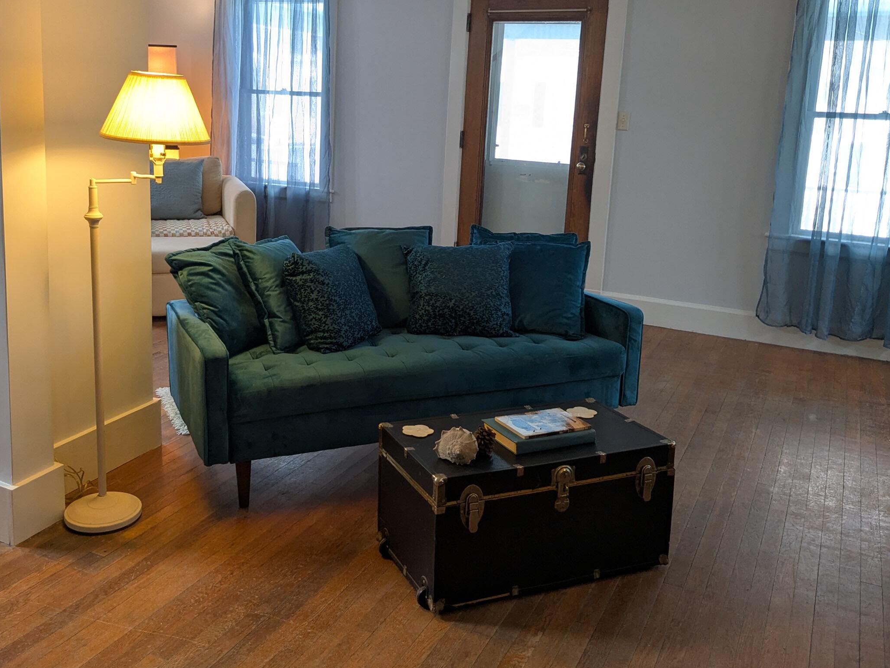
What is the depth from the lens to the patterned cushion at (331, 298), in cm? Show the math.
Edges: (315, 250), (346, 349)
Physical span across the view ≈ 37.3 cm
Apparent span = √((346 - 315)² + (349 - 250)²) = 104 px
Focal length ≈ 870 px
Distance = focal length · physical span / apparent span = 870 · 37.3 / 104 = 312.0 cm
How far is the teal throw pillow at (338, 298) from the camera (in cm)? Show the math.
Edges: (314, 250), (346, 349)
Physical span across the view ≈ 37.4 cm
Apparent span = √((346 - 314)² + (349 - 250)²) = 104 px
Distance = focal length · physical span / apparent span = 870 · 37.4 / 104 = 312.9 cm
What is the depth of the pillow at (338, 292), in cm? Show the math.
Edges: (315, 250), (346, 349)
Physical span across the view ≈ 37.3 cm
Apparent span = √((346 - 315)² + (349 - 250)²) = 104 px
Distance = focal length · physical span / apparent span = 870 · 37.3 / 104 = 312.0 cm
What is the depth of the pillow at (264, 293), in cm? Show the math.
Edges: (266, 239), (284, 351)
Physical span across the view ≈ 40.3 cm
Apparent span = √((284 - 266)² + (351 - 239)²) = 113 px
Distance = focal length · physical span / apparent span = 870 · 40.3 / 113 = 310.3 cm
